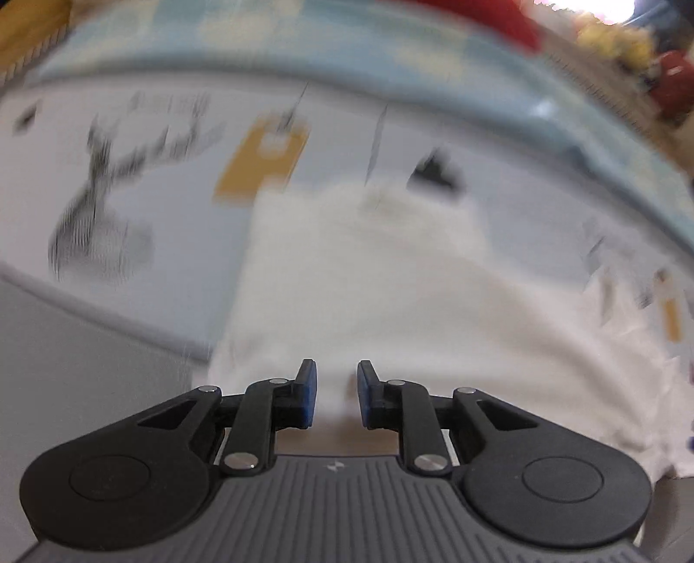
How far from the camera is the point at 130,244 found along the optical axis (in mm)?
217

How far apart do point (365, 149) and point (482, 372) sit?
231 millimetres

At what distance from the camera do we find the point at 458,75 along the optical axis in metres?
0.378

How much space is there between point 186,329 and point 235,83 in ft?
0.999

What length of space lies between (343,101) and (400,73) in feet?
0.392

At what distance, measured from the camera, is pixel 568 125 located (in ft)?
1.205

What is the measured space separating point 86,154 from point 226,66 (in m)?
0.215

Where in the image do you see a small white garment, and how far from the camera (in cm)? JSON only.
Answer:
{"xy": [369, 282], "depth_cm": 19.7}

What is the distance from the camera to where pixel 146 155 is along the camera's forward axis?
257 mm

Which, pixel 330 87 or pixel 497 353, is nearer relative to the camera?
pixel 497 353

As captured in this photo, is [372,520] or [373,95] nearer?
[372,520]

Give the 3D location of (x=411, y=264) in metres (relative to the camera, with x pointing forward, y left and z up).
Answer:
(0.204, -0.047, 0.017)

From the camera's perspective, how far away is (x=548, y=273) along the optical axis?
0.271 m

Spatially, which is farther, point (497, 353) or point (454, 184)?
point (454, 184)

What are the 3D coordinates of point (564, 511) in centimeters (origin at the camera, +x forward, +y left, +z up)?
(3.8, -4.2, -4.1)

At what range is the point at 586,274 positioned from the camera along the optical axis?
282 millimetres

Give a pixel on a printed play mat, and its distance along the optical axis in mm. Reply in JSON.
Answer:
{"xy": [152, 182], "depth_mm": 244}

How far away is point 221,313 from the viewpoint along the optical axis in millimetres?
209

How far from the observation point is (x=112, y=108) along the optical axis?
0.930 feet
